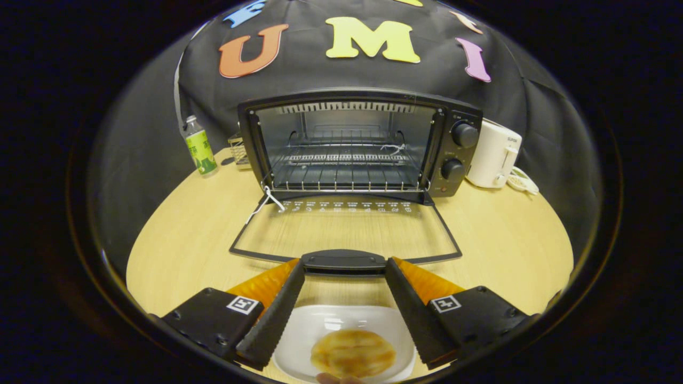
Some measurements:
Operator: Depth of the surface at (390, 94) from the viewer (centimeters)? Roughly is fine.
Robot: 16 centimeters
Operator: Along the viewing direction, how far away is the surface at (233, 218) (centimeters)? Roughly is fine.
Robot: 25 centimeters
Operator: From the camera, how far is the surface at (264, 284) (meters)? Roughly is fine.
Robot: 0.09 meters
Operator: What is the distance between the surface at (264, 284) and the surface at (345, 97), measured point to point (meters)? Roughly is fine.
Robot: 0.22 meters
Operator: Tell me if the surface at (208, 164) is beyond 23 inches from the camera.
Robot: no
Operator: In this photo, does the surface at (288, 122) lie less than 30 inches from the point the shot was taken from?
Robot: yes
